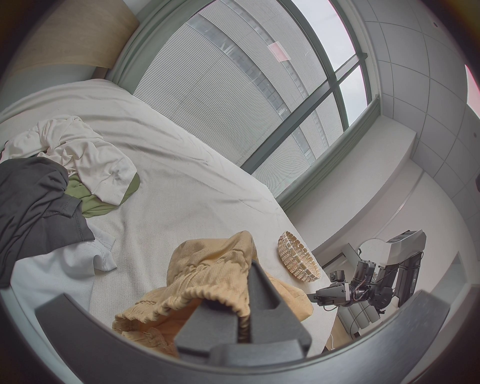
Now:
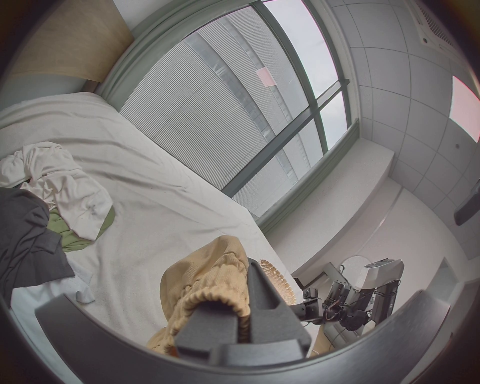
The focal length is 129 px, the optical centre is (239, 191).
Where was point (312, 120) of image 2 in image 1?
[330, 94]
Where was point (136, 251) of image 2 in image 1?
[162, 216]
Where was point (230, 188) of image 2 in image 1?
[249, 166]
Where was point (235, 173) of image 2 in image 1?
[254, 150]
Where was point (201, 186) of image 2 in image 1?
[221, 162]
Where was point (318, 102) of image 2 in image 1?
[337, 75]
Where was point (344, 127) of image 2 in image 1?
[365, 103]
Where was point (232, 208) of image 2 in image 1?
[253, 183]
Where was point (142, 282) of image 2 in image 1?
[170, 247]
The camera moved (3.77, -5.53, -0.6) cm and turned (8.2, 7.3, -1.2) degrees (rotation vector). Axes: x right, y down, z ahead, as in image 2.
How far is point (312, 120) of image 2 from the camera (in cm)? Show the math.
Same point in image 1: (330, 94)
Lens distortion: too large to triangulate
Estimated depth ~ 144.6 cm
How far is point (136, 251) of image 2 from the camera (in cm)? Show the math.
Same point in image 1: (162, 216)
Lens distortion: too large to triangulate
Estimated depth ~ 24.7 cm
